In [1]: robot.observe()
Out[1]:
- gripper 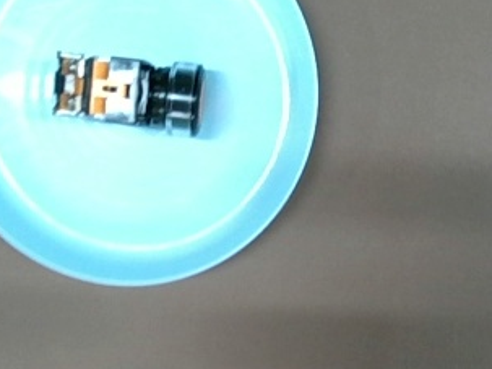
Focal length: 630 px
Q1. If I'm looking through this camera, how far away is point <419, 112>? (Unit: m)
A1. 0.323 m

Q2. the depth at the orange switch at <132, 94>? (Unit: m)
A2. 0.289 m

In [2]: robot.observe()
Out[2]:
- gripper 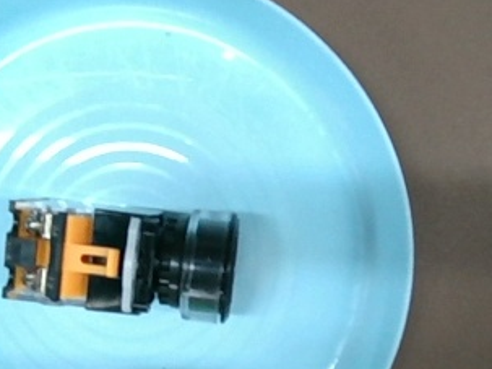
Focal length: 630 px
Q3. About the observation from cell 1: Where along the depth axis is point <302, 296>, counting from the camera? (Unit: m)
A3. 0.332 m

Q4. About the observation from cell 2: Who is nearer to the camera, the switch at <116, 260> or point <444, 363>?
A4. The switch at <116, 260>

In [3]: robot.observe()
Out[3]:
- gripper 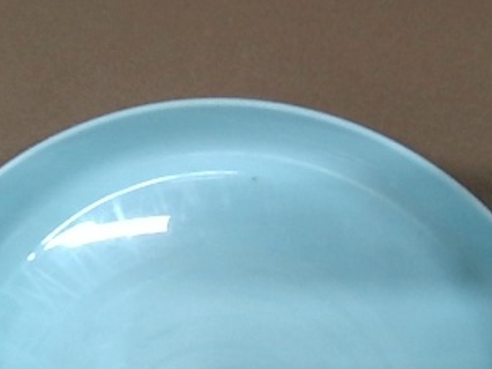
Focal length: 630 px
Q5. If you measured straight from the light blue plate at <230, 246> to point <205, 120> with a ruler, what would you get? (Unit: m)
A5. 0.033 m

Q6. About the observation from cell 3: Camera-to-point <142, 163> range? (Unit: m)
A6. 0.165 m

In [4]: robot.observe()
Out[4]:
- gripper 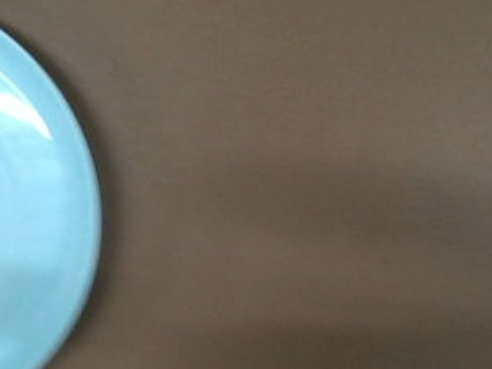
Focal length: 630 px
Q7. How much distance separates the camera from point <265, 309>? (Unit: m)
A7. 0.288 m

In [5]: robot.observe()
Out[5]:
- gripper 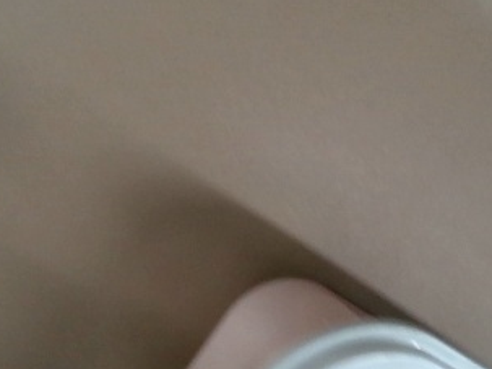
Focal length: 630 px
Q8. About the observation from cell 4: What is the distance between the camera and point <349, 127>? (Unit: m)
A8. 0.286 m

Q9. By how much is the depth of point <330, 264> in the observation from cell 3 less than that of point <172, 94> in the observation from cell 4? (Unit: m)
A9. 0.118 m

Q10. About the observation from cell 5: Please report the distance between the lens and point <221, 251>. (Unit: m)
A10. 0.397 m

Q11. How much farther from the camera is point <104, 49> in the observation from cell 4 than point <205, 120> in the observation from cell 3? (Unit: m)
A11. 0.119 m

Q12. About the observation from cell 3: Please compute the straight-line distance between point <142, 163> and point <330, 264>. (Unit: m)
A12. 0.055 m

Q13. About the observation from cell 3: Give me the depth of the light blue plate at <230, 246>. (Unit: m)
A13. 0.166 m

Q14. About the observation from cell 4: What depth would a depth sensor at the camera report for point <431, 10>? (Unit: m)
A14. 0.284 m

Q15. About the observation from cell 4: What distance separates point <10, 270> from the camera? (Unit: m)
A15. 0.276 m

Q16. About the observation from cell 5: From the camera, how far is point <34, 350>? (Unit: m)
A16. 0.383 m

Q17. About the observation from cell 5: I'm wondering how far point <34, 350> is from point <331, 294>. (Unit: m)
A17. 0.185 m

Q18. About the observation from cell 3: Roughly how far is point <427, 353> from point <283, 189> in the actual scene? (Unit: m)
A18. 0.057 m

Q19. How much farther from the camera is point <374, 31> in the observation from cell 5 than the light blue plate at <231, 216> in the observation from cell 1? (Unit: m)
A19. 0.070 m

